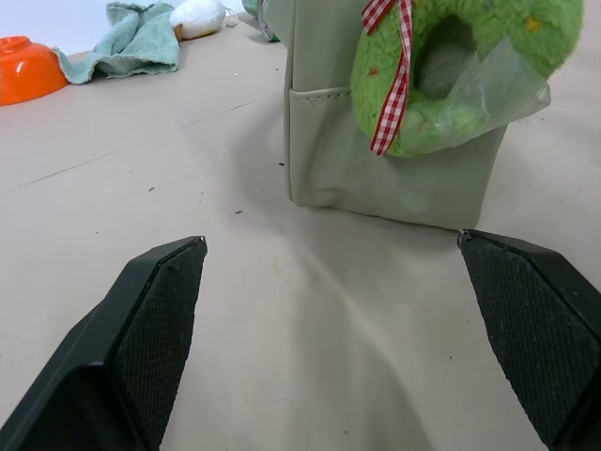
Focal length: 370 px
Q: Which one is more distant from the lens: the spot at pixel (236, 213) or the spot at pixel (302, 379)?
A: spot at pixel (236, 213)
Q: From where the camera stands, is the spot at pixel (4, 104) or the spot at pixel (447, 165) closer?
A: spot at pixel (447, 165)
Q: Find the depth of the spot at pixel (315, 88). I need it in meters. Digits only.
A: 0.152
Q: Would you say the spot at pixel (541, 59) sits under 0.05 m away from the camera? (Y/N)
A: N
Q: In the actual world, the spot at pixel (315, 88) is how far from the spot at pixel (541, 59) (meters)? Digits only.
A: 0.081
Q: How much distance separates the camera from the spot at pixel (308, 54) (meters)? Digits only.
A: 0.145
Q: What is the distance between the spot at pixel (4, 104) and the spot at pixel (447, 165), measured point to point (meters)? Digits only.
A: 0.484
